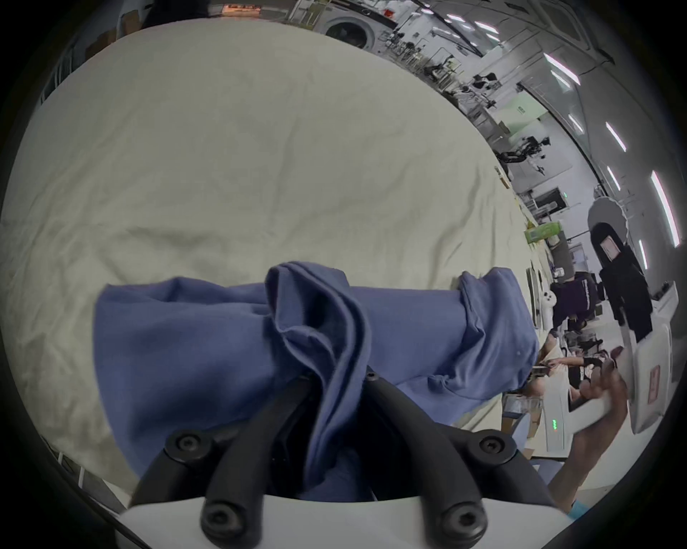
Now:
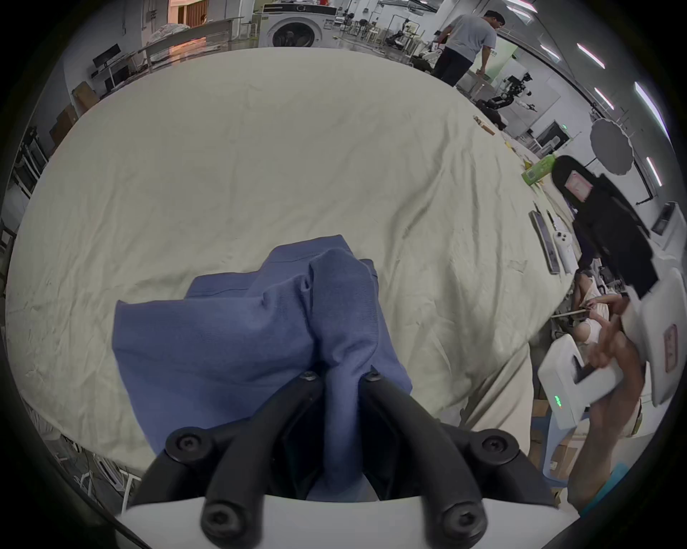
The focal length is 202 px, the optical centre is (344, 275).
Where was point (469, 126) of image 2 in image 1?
[493, 175]
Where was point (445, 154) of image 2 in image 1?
[476, 197]
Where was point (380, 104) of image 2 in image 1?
[429, 130]
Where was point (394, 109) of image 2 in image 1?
[440, 140]
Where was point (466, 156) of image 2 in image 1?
[490, 204]
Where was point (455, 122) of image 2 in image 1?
[483, 168]
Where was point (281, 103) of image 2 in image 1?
[345, 94]
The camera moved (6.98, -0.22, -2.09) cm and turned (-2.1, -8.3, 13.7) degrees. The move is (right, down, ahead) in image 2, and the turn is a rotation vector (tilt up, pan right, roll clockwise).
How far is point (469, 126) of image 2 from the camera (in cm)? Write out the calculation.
Same point in image 1: (493, 175)
Lens distortion: too large to triangulate
Depth ≈ 42.6 cm
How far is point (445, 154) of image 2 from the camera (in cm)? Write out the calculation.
Same point in image 1: (476, 197)
Lens distortion: too large to triangulate
Depth ≈ 29.5 cm
